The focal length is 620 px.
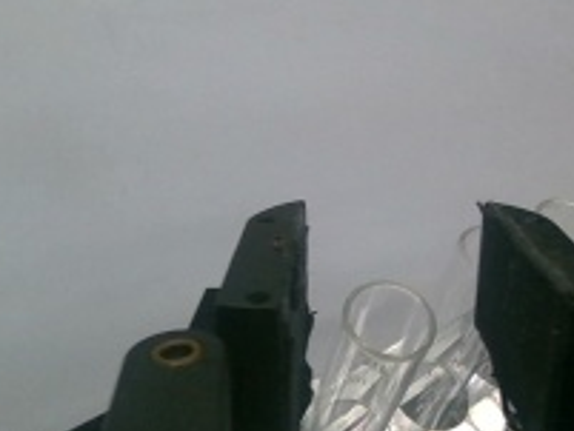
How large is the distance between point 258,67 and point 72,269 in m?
0.166

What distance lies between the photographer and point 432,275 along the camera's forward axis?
0.265 meters

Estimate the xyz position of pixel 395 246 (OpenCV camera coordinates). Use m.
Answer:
(0.048, 0.014, 0.272)

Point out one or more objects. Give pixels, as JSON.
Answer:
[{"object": "clear glass tube", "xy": [375, 375]}]

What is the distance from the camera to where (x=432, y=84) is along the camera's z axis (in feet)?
1.224

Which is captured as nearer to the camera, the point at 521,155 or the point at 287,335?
the point at 287,335

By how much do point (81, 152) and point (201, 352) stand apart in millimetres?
217

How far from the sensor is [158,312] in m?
0.224

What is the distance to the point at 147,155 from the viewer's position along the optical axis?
0.913ft

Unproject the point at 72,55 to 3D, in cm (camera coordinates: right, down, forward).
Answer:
(-10.4, -7.8, 31.5)

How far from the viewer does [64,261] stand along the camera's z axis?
9.08 inches

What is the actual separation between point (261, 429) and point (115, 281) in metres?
0.161

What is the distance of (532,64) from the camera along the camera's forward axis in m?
0.419

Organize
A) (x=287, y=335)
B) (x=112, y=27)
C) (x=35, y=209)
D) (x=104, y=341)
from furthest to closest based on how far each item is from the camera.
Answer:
(x=112, y=27) > (x=35, y=209) > (x=104, y=341) > (x=287, y=335)

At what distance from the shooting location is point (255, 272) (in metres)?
0.085

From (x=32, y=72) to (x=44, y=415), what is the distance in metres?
0.173

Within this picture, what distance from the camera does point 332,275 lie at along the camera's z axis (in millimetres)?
253

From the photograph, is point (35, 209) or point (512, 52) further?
point (512, 52)
